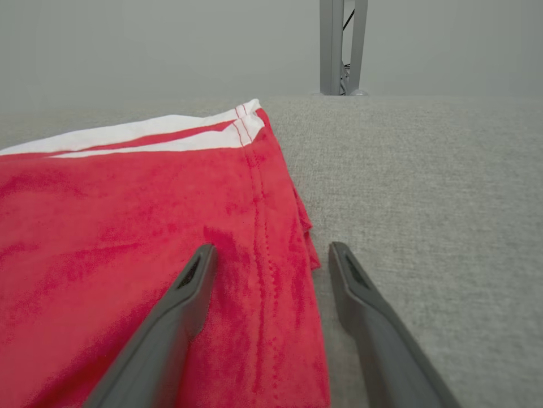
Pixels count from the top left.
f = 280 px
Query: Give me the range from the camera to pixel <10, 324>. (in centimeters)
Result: 8.9
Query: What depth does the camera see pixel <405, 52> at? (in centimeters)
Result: 45.3
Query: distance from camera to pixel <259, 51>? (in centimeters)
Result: 49.0
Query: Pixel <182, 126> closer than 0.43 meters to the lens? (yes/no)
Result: Yes
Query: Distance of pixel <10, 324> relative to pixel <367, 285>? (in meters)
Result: 0.120
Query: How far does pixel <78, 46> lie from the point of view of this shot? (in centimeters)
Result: 54.4
